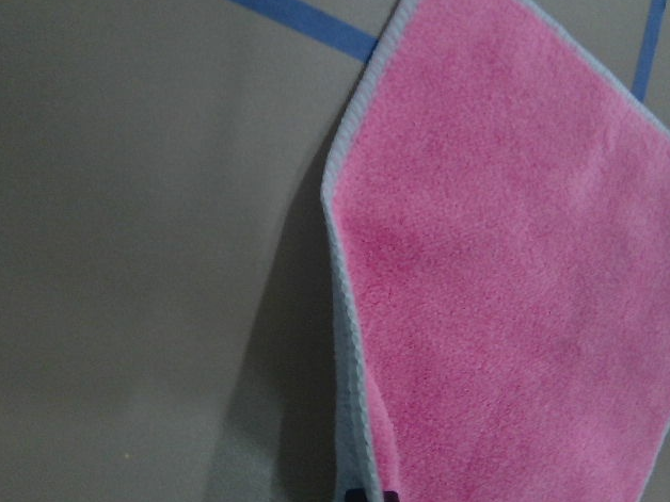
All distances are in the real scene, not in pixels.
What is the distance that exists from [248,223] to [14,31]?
0.286ft

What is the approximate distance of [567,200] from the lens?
0.721 feet

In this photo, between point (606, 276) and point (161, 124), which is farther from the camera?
point (606, 276)

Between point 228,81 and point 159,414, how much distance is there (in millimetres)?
114

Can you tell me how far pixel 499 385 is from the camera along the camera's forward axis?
0.209 m

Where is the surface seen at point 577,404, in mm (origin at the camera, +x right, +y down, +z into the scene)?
(114, 72, 231)

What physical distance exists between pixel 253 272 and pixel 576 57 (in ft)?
0.561

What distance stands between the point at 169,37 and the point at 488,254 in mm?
141

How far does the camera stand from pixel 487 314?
20.3cm

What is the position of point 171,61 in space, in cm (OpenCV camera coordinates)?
(-5.2, -6.1, 15.8)

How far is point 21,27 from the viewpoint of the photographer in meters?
0.142

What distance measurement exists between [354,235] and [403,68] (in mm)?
66

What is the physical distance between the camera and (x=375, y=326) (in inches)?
7.16

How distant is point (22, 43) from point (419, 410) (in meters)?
0.180

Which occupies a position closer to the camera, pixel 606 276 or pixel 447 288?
pixel 447 288

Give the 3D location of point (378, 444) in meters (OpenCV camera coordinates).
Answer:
(0.015, 0.069, 0.177)

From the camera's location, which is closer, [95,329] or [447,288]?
[95,329]

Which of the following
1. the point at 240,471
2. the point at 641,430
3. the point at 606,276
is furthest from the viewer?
the point at 641,430

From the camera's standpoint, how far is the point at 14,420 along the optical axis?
150 mm

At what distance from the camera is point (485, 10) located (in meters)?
0.198

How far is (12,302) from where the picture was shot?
0.147 m

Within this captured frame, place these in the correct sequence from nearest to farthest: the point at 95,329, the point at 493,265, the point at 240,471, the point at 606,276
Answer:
the point at 95,329
the point at 240,471
the point at 493,265
the point at 606,276

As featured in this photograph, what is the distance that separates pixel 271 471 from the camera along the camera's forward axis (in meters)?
0.183
